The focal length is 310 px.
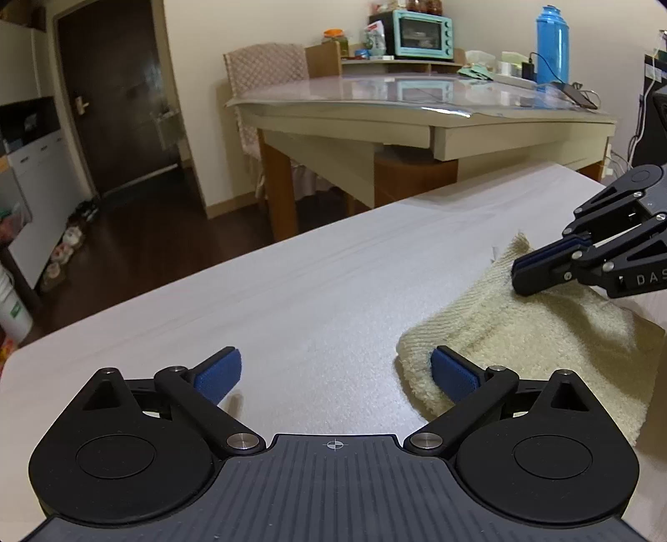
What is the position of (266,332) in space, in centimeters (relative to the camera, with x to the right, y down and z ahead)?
(-4.3, 3.6, 19.2)

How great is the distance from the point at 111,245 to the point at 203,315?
6.668ft

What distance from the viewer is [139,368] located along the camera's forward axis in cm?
17.1

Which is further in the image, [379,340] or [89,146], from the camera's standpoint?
[89,146]

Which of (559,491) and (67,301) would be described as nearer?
(559,491)

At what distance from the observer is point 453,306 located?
0.549 feet

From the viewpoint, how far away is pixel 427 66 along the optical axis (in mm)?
1420

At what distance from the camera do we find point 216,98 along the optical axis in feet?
4.489

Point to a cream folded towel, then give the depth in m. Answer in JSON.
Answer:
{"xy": [520, 341], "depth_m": 0.147}

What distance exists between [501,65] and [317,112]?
92.2cm

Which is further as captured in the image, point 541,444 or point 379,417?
point 379,417

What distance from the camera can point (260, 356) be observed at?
177 millimetres

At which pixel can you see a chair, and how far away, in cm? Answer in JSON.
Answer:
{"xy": [267, 70], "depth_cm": 129.0}

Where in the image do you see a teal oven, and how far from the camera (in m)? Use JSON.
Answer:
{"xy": [421, 29], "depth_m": 1.324}

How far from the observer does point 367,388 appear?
0.154 meters

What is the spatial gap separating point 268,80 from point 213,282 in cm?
148.1

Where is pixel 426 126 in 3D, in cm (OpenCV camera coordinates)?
(10.2, -16.4, 30.8)

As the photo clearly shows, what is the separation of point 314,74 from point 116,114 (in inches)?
83.35

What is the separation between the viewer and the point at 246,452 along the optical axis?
0.056 meters

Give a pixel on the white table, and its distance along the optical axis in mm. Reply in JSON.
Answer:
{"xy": [291, 300], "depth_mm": 214}

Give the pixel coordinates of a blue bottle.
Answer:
(552,45)

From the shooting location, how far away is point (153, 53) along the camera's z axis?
6.372 feet
